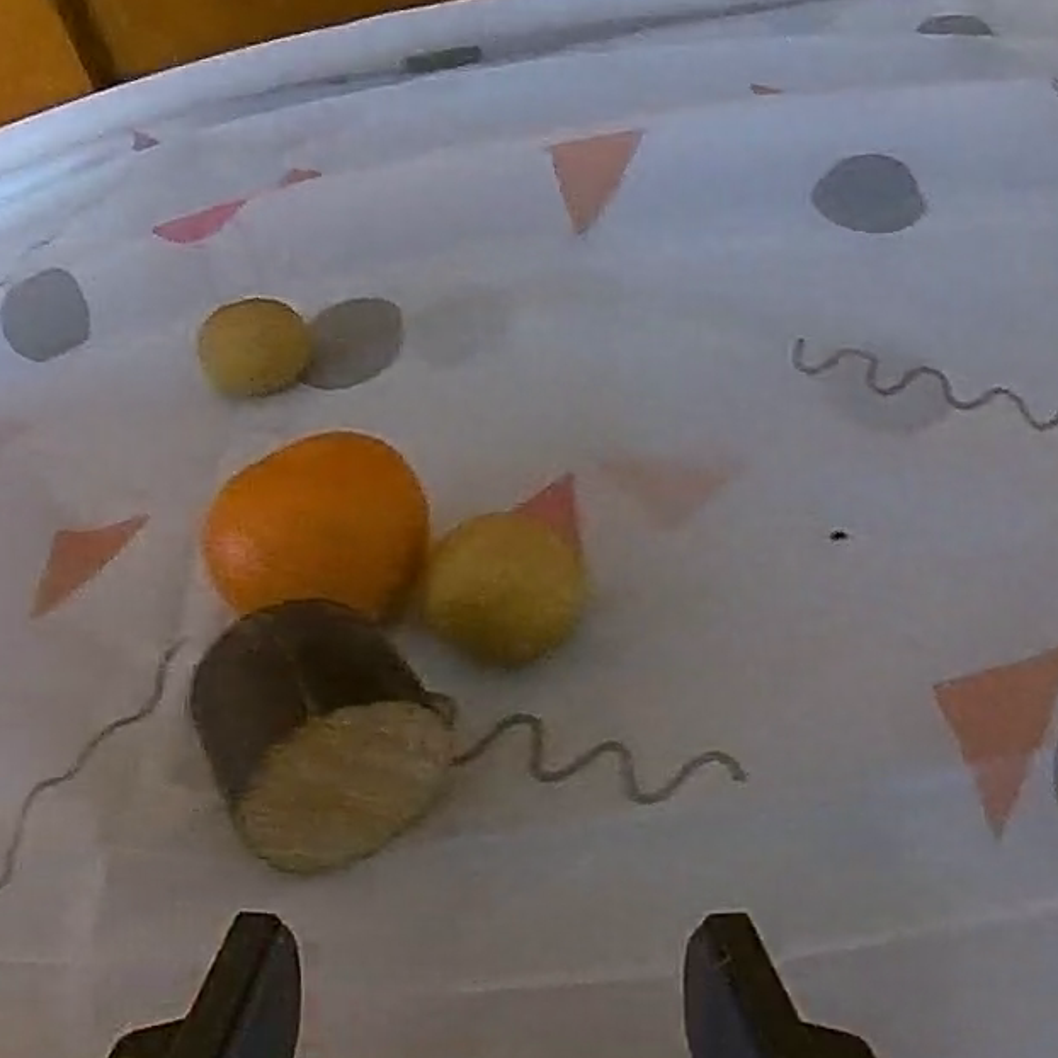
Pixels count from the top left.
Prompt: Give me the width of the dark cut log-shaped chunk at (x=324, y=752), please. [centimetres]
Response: ~3.3 cm

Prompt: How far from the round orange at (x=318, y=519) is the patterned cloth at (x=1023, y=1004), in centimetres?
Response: ~13.3 cm

